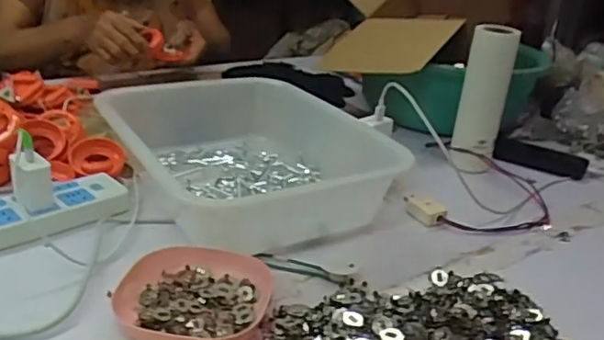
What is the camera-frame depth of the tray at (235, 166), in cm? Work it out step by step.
Edges: (95, 97), (414, 160)
Physical size across the line of sight ≈ 41.3 cm
Apparent size = √((414 - 95)² + (160 - 97)²) = 325 px
Focal length ≈ 590 px
Distance from the camera = focal length · physical size / apparent size = 590 · 41.3 / 325 = 75.0 cm
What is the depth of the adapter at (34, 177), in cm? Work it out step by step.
Edges: (25, 150), (33, 212)
Physical size across the line of sight ≈ 6.6 cm
Apparent size = √((33 - 25)² + (212 - 150)²) = 63 px
Distance from the camera = focal length · physical size / apparent size = 590 · 6.6 / 63 = 61.8 cm
